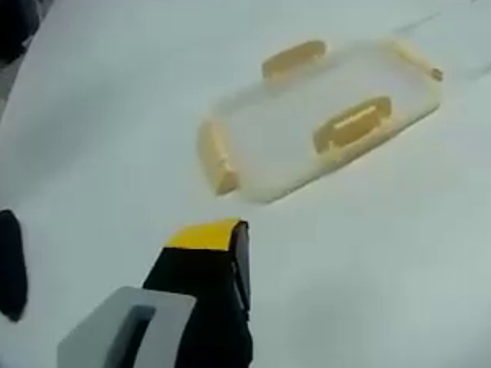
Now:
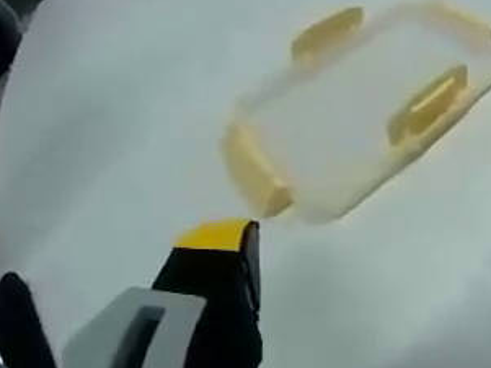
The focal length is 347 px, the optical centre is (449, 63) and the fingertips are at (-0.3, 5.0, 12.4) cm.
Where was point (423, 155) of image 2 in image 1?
[346, 165]
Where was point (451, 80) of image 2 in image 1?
[372, 107]
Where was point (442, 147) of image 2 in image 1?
[366, 161]
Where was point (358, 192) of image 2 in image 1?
[287, 186]
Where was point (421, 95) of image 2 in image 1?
[343, 116]
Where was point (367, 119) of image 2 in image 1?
[309, 132]
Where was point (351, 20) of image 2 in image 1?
[313, 51]
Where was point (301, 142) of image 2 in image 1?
[256, 142]
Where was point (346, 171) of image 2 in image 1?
[283, 169]
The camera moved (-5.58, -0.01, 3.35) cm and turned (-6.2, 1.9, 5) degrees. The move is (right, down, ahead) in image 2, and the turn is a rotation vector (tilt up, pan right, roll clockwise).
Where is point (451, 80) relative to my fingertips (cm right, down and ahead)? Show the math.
Same point in image 1: (372, 107)
Lens distortion: small
Without the rotation = (372, 107) rotated by (6.2, -1.9, -5) degrees = (363, 76)
Shift in x = 363 - 451 = -88 px
Pixels from centre = 363 - 449 = -86 px
Depth = (focal length * move right - pixels from centre * move ahead) / shift = (347 * (-5.58) - (-86) * 3.35) / (-88) = (-1936.26 - (-288.1)) / (-88) = -1648.16 / (-88) = 18.7 cm
Right of the camera = (x - centre x) * depth / focal length = (451 - 449) * 18.7 / 347 = 0.1 cm
Down from the camera = (y - centre y) * depth / focal length = (80 - 63) * 18.7 / 347 = 0.9 cm
From the fingertips = (right, down, depth) - fingertips = (0.1, 0.9, 18.7) - (-0.3, 5.0, 12.4) = (0.4, -4.1, 6.3) cm
Would closing now pinch that exact spot? no
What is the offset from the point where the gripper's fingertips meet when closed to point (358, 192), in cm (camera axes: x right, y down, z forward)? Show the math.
Same point in image 1: (287, 186)
Lens distortion: too large to triangulate
Estimated depth ≈ 16.4 cm
Right of the camera ≈ -4.7 cm
Down from the camera ≈ 6.6 cm
From the fingertips = (right, down, depth) - fingertips = (-4.7, 6.6, 16.4) - (-0.3, 5.0, 12.4) = (-4.4, 1.6, 4.0) cm
Would closing now pinch that exact spot? no
